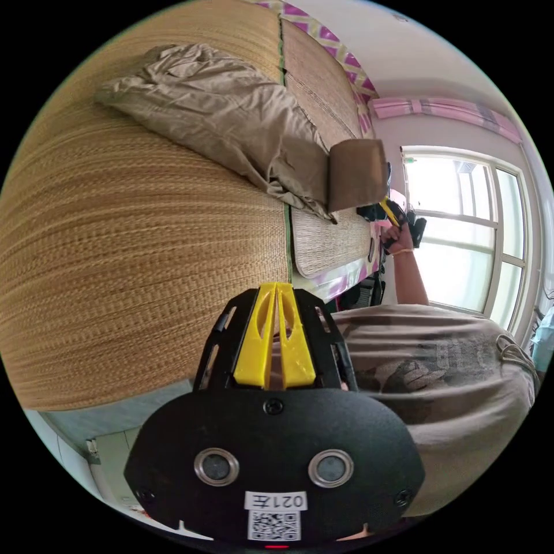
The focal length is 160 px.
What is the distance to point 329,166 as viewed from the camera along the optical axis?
671 mm
